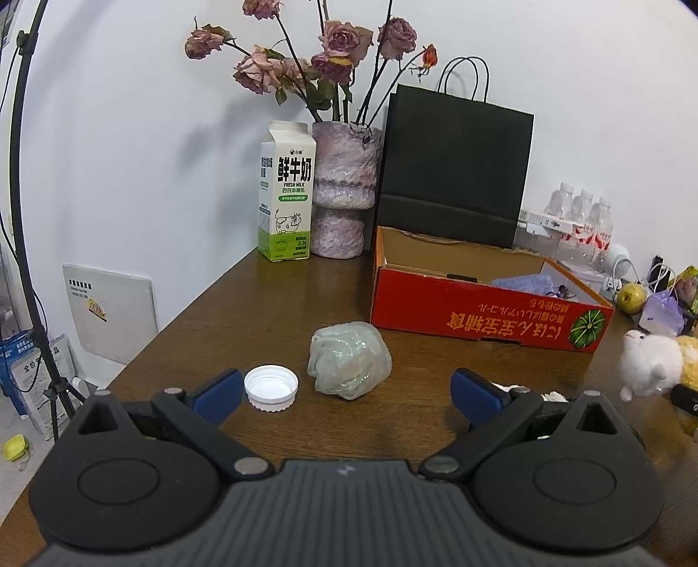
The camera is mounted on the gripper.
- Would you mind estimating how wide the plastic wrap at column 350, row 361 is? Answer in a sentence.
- The plastic wrap at column 350, row 361 has a width of 0.062 meters.
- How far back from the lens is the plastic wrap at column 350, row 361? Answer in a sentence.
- The plastic wrap at column 350, row 361 appears at a camera distance of 0.224 meters.
